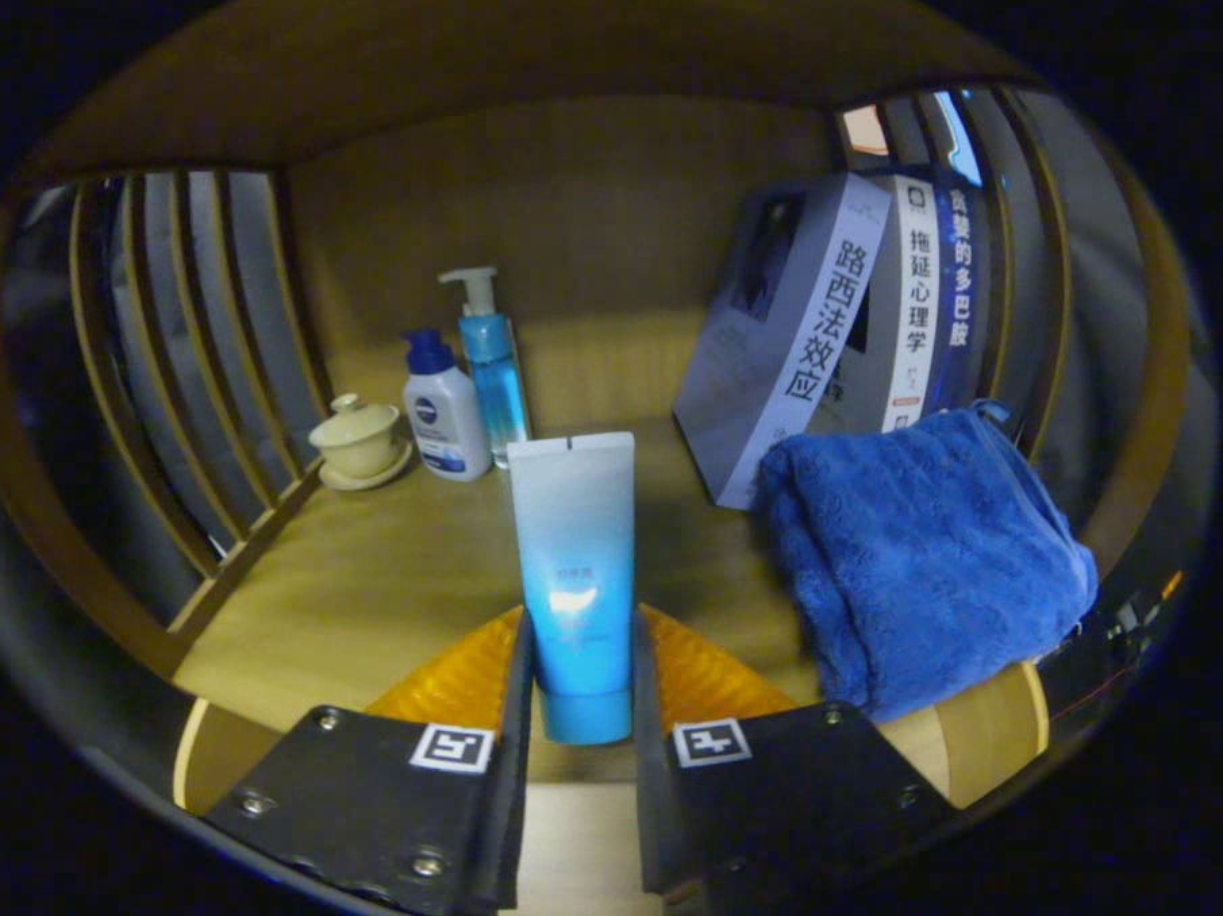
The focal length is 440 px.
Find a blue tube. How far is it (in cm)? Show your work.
Pixel: (575, 578)
Opposite edges: (523, 590), (634, 589)
Size in pixels = sqrt((634 - 523)^2 + (590 - 589)^2) = 111 px
Actual size ≈ 3.3 cm
Distance = focal length * actual size / size in pixels = 440 * 3.3 / 111 = 13.1 cm
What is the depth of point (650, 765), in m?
0.060
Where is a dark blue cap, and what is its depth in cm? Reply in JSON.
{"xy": [427, 354], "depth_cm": 29.4}
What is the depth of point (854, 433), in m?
0.275
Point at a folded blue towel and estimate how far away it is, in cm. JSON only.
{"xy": [925, 551], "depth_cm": 14.4}
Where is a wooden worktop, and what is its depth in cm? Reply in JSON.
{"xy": [357, 578], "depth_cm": 24.7}
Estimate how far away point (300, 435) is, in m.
0.347
